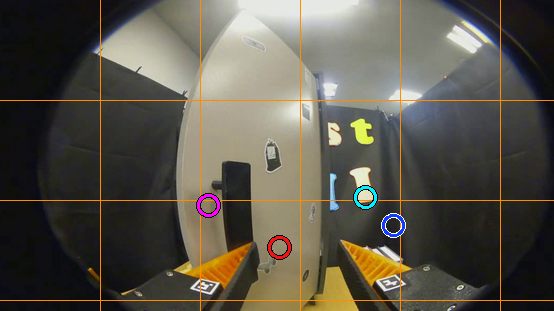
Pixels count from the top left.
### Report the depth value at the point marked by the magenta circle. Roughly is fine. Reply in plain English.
It's about 5 inches away.

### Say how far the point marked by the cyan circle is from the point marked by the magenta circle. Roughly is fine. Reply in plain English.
Somewhere around 45 inches.

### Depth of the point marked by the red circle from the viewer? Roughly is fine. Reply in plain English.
Approximately 9 inches.

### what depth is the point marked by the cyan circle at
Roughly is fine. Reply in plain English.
The depth is 40 inches.

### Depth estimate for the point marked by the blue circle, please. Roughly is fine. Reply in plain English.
33 inches.

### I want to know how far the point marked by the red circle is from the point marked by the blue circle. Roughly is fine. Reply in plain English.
Best guess: 41 inches.

